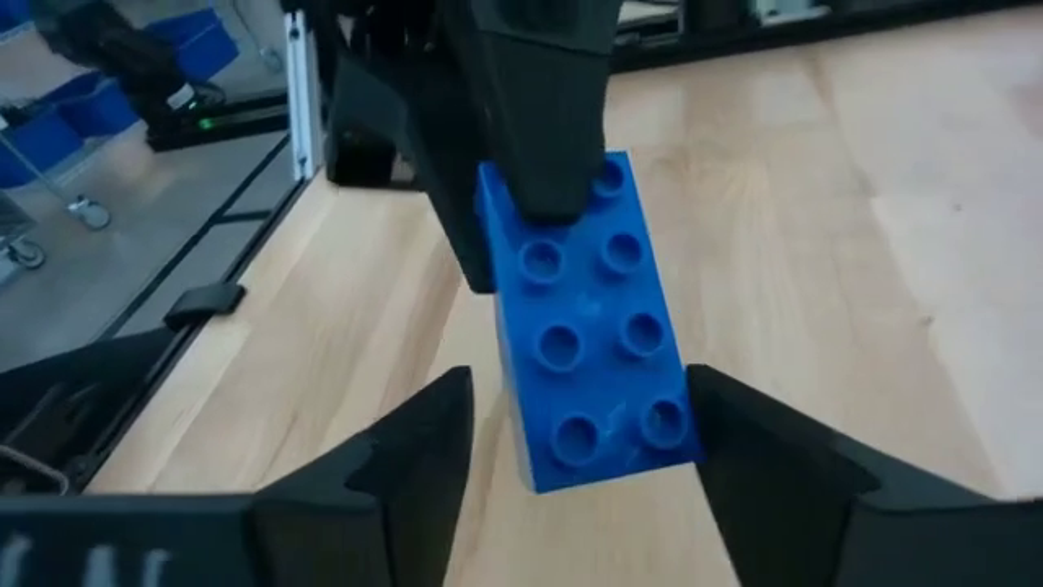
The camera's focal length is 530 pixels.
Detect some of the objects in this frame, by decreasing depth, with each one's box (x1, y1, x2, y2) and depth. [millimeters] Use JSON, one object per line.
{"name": "metal cart", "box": [0, 132, 111, 230], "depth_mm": 2788}
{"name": "blue plastic bin", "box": [0, 106, 83, 188], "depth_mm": 2727}
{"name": "metal cart", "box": [0, 192, 46, 269], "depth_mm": 2696}

